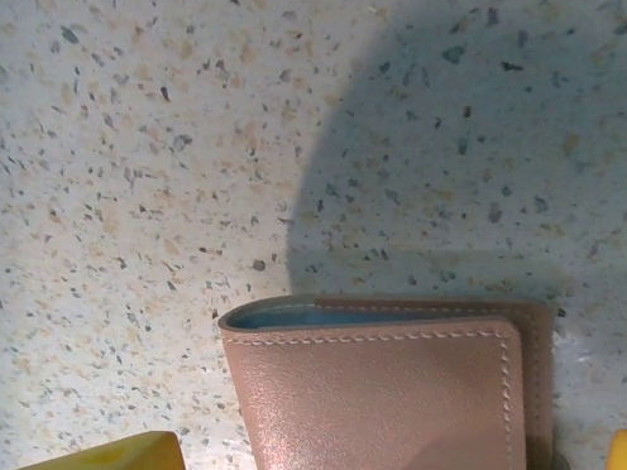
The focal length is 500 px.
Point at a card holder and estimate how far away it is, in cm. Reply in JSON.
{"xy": [384, 421], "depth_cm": 11.2}
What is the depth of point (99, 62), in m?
0.12
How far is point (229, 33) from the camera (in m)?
0.11
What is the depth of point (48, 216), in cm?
14.7
